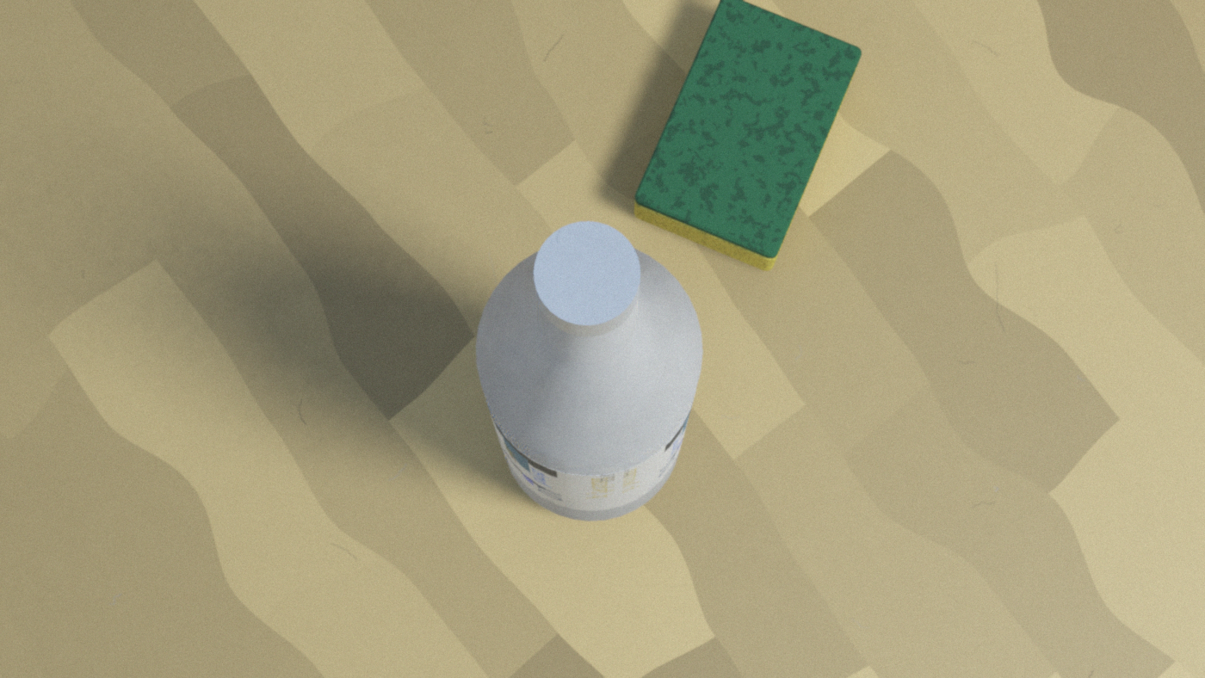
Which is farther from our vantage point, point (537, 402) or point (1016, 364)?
point (1016, 364)

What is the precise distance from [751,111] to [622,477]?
0.665ft

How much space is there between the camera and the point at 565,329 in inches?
23.59

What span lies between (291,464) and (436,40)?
0.196 m

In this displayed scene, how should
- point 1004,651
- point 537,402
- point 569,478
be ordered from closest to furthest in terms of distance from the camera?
point 537,402 < point 569,478 < point 1004,651

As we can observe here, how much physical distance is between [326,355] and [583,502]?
0.481 feet

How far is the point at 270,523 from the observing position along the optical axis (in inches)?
34.54

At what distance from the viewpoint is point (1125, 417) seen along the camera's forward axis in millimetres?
886

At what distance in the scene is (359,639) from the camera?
2.848ft

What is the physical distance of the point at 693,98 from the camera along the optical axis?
881 mm

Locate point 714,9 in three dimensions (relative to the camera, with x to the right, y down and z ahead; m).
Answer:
(0.049, -0.144, 0.921)

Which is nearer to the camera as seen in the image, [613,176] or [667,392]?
[667,392]

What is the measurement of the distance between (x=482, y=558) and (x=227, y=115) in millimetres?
223

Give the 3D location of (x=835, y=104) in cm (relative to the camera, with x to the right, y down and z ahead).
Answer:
(9.8, -9.8, 88.1)

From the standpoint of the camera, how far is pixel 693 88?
88.2cm

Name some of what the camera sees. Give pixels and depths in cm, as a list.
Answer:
- bottle (590, 372): 65.0 cm

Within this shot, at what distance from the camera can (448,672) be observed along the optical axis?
0.866 metres

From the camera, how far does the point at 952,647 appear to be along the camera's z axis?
0.868 metres
